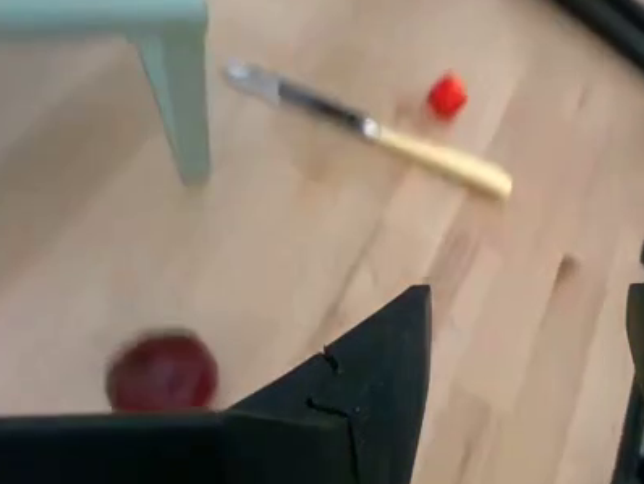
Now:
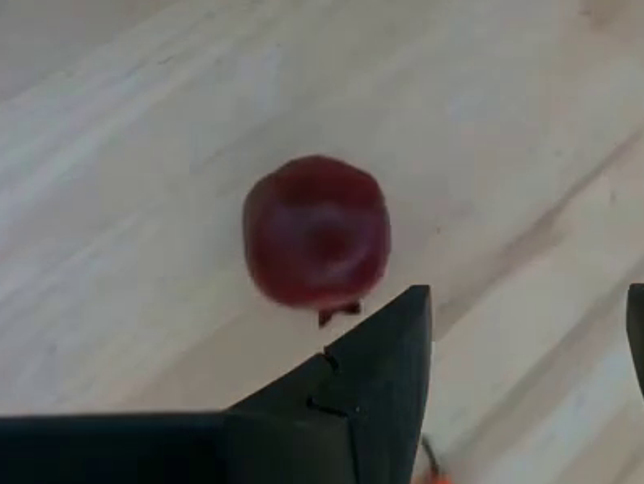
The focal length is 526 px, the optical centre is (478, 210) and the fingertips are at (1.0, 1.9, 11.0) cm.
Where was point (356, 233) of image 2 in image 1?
[188, 369]
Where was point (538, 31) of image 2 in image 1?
[276, 200]
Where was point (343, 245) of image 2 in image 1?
[182, 379]
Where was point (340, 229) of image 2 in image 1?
[178, 374]
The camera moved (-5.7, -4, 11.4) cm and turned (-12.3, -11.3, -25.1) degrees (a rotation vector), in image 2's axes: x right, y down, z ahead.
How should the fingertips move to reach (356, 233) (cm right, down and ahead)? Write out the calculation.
Match in image 1: (188, 369)
Lens distortion: small
Corrected for the turn = (188, 369) rotated by (12.3, 11.3, 25.1) degrees = (301, 145)
Disparity in y = 145 - 233 = -88 px
Pixels from centre = 145 - 210 = -65 px
Depth = (focal length · move down - pixels from centre · move ahead) / disparity = (526 · (-4) - (-65) · 11.4) / (-88) = (-2104 - (-741)) / (-88) = -1363 / (-88) = 15.5 cm
Right of the camera = (x - centre x) · depth / focal length = (356 - 478) · 15.5 / 526 = -3.6 cm
Down from the camera = (y - centre y) · depth / focal length = (233 - 210) · 15.5 / 526 = 0.7 cm
Offset = (right, down, depth) - fingertips = (-3.6, 0.7, 15.5) - (1.0, 1.9, 11.0) = (-4.6, -1.2, 4.5) cm
Between the fingers? no
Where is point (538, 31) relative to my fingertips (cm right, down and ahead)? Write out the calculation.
Match in image 1: (276, 200)
Lens distortion: small
Corrected for the turn = (276, 200) rotated by (12.3, 11.3, 25.1) degrees = (426, 28)
Disparity in x = 426 - 538 = -112 px
Pixels from centre = 426 - 478 = -52 px
Depth = (focal length · move right - pixels from centre · move ahead) / disparity = (526 · (-5.7) - (-52) · 11.4) / (-112) = (-2998.2 - (-592.8)) / (-112) = -2405.4 / (-112) = 21.5 cm
Right of the camera = (x - centre x) · depth / focal length = (538 - 478) · 21.5 / 526 = 2.5 cm
Down from the camera = (y - centre y) · depth / focal length = (31 - 210) · 21.5 / 526 = -7.3 cm
Offset = (right, down, depth) - fingertips = (2.5, -7.3, 21.5) - (1.0, 1.9, 11.0) = (1.5, -9.2, 10.5) cm
Between the fingers? no
